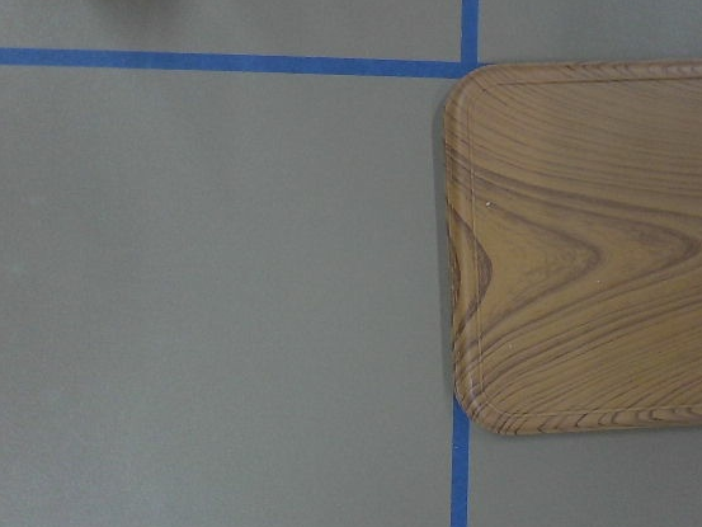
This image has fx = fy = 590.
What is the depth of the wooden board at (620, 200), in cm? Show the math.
Real size ~ 21.3 cm
Opposite edges: (617, 63), (627, 427)
Size in pixels = sqrt((627 - 617)**2 + (427 - 63)**2) = 364 px
Depth = focal length * real size / size in pixels = 590 * 21.3 / 364 = 34.5 cm
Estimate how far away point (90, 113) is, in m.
0.346
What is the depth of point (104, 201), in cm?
34.7
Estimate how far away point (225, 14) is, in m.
0.348
